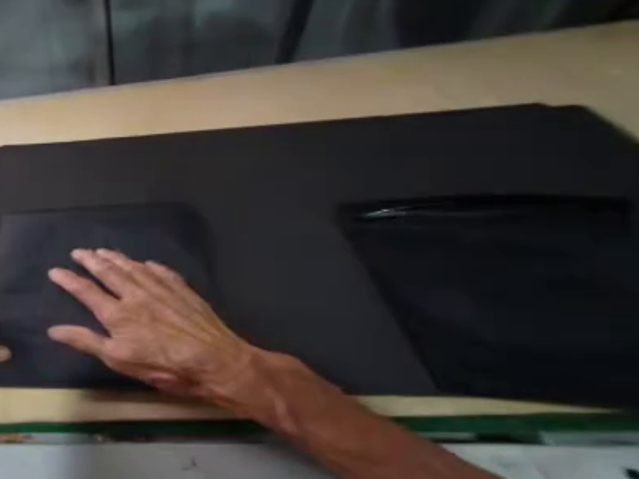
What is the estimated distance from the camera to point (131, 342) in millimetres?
324

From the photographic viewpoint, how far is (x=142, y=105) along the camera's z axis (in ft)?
2.167

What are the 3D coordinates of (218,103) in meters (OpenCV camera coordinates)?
(-0.099, -0.215, 0.668)

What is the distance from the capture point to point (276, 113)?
651mm

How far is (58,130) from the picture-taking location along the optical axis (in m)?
0.600

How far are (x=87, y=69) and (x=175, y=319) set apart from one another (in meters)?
1.396

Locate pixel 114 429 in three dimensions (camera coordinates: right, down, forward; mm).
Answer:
(-111, 165, 330)

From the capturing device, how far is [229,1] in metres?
1.592

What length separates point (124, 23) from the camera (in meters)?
1.451

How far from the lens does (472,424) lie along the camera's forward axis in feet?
1.309

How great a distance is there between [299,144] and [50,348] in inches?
15.05

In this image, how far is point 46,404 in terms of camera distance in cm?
32.6

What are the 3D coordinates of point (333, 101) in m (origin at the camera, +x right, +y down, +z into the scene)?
(0.014, -0.202, 0.689)

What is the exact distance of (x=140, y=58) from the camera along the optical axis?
154.3 cm
